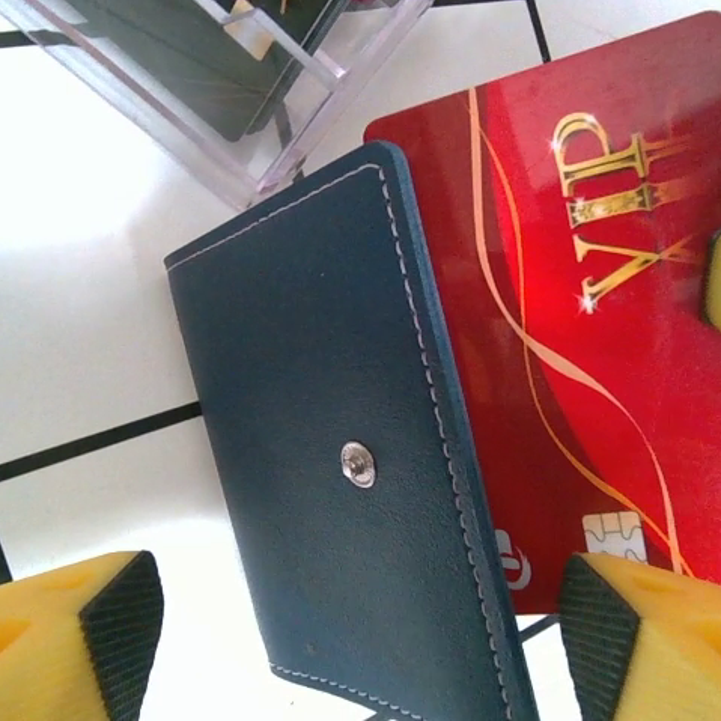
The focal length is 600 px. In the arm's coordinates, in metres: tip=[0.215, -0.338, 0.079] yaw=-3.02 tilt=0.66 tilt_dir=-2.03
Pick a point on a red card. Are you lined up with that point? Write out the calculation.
Red card: at (596, 300)
Going straight down, the gripper lands at: (305, 543)
Offset right in the picture ≈ 0.028 m
Offset up in the picture ≈ 0.043 m
Picture right, in the arm's axes = (cos(yaw), sin(yaw)) = (cos(-3.02), sin(-3.02)) = (-0.993, -0.121)
Picture up, in the arm's axes = (-sin(yaw), cos(yaw)) = (0.121, -0.993)
Move = offset right · picture right + offset up · picture up = 0.028 · (-0.993, -0.121) + 0.043 · (0.121, -0.993) = (-0.023, -0.046) m
Goal = tip + move = (0.215, -0.338) + (-0.023, -0.046) = (0.192, -0.384) m
Distance to move = √((-0.023)² + (-0.046)²) = 0.051 m
Lined up (within 0.02 m)? 0.051 ≥ 0.02, so no
